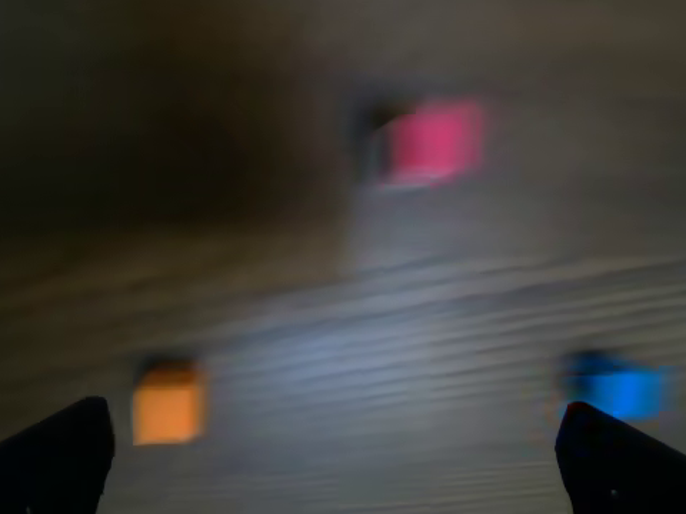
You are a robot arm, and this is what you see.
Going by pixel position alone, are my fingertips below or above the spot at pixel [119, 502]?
The fingertips appear above the spot at pixel [119, 502] in the image.
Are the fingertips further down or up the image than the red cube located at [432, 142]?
The fingertips are further down in the image.
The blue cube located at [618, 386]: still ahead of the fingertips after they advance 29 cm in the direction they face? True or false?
False
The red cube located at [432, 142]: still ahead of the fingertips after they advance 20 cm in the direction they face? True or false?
False
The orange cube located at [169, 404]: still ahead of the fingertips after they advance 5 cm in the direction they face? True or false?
True
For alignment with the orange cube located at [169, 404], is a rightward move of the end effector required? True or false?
False
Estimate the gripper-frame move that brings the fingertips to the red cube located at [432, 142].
In the end effector's own frame, reaching the red cube located at [432, 142] takes a move of 1.4 in right, 1.3 in up and 4.9 in forward.
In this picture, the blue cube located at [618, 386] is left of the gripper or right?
Right!
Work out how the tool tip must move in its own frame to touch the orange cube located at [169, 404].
It's 3.1 in left, 3.1 in down and 3.3 in forward.
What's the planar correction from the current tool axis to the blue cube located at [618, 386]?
To line the gripper up with the blue cube located at [618, 386] in its own frame, it should move 5.8 in right and 3.8 in down.
